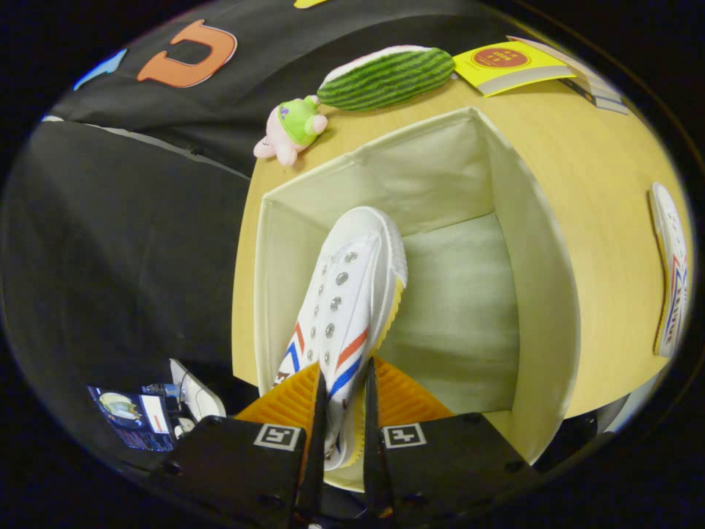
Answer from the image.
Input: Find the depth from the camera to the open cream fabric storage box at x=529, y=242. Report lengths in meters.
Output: 0.137 m.
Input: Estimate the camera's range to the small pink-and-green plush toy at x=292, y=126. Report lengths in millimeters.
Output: 410 mm.
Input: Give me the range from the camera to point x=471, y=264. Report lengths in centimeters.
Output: 25.9 cm.
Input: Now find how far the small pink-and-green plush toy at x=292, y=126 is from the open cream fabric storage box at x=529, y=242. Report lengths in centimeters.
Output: 48.1 cm.
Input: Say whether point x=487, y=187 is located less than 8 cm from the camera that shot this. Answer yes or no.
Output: No.
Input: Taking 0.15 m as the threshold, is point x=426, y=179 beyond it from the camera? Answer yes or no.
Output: Yes.
